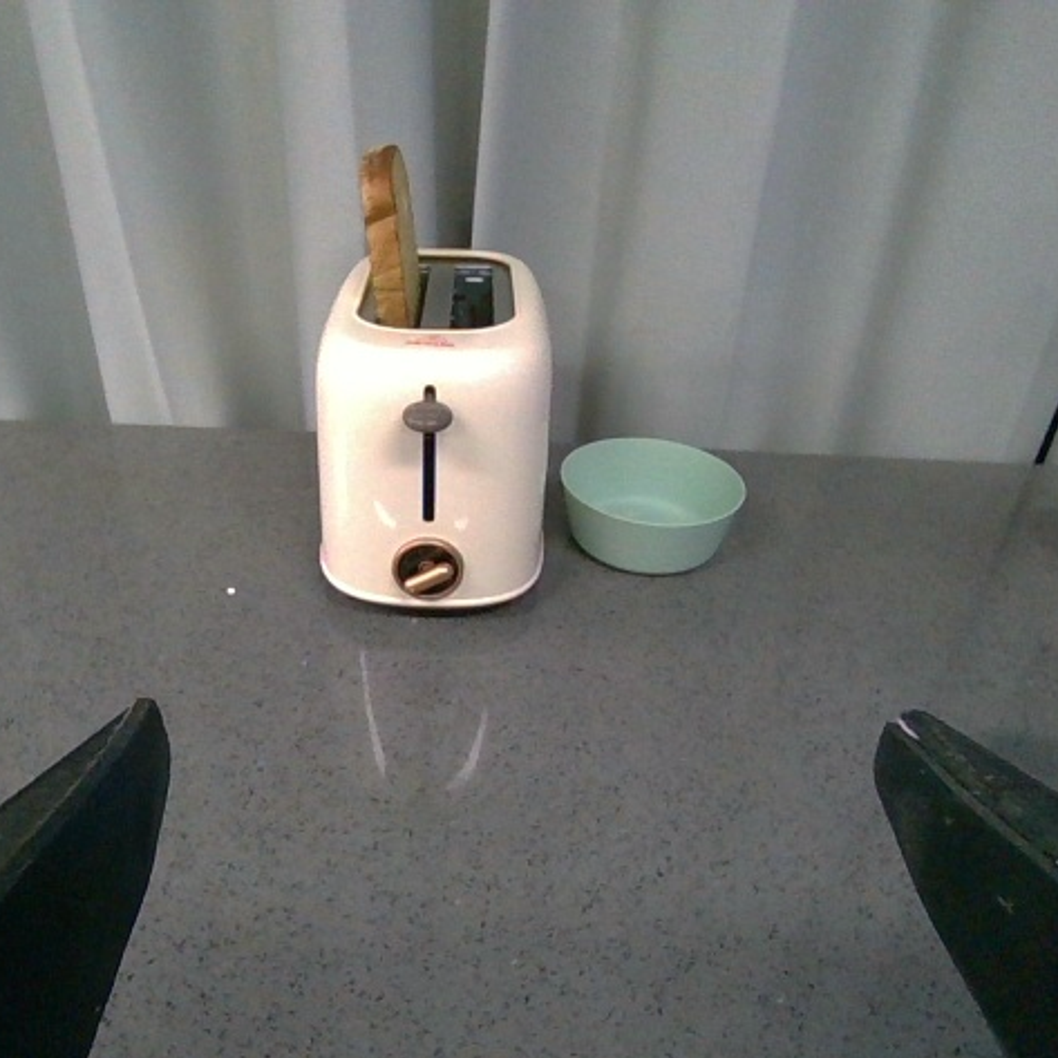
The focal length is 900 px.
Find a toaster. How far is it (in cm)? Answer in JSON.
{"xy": [432, 412], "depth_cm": 43.7}
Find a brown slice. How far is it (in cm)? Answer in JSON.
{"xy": [383, 173], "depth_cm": 48.6}
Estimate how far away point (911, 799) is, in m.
0.094
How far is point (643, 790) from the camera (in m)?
0.418
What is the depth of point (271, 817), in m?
0.401
